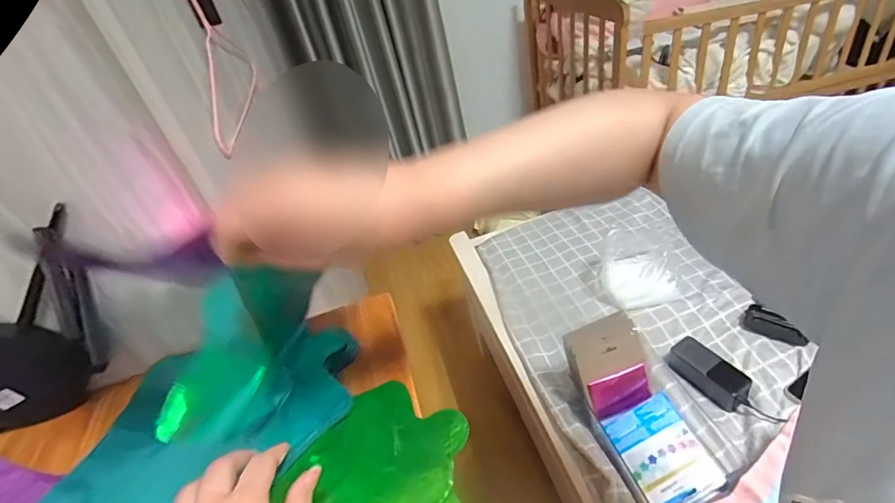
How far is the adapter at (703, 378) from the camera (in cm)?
78.7
